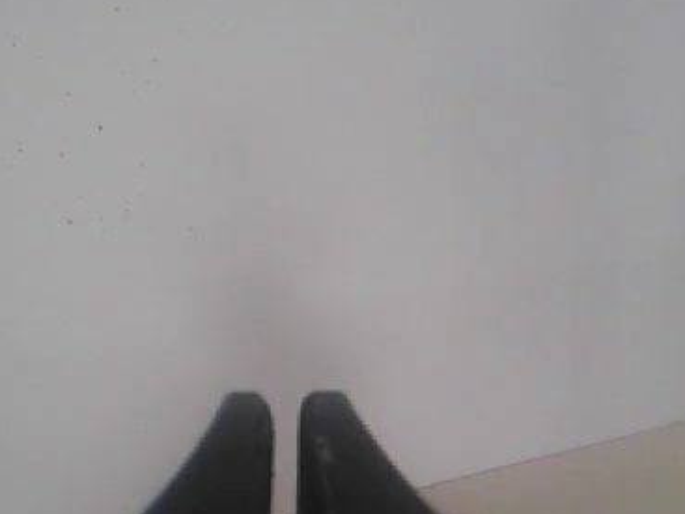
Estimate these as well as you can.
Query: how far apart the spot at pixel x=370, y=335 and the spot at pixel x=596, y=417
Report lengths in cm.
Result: approx 24.0 centimetres
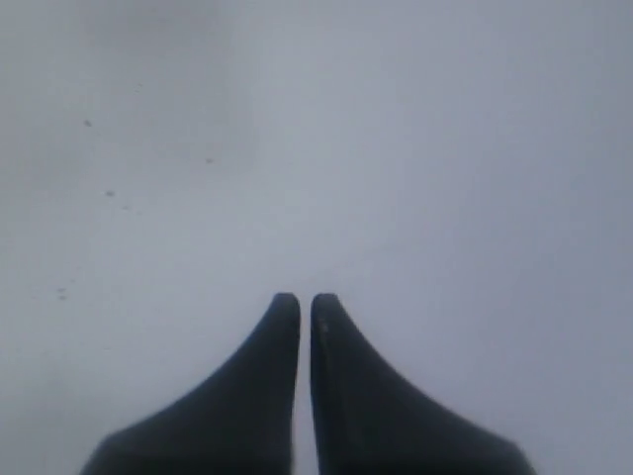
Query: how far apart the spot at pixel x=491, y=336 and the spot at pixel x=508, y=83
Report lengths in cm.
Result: approx 33.6 centimetres
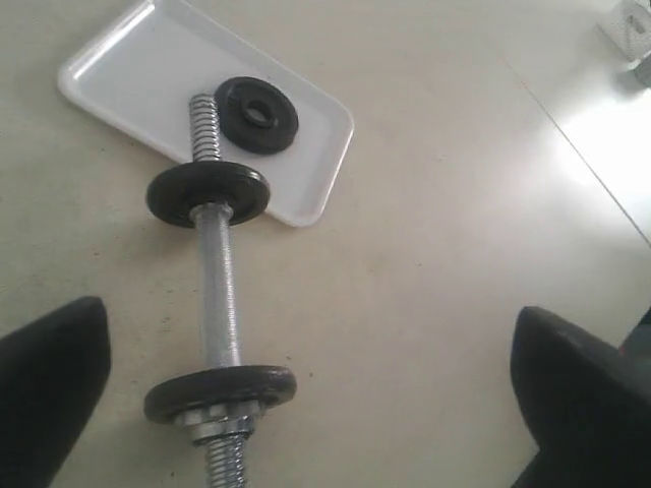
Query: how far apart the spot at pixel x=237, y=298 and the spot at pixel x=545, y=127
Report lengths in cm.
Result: approx 59.0 centimetres
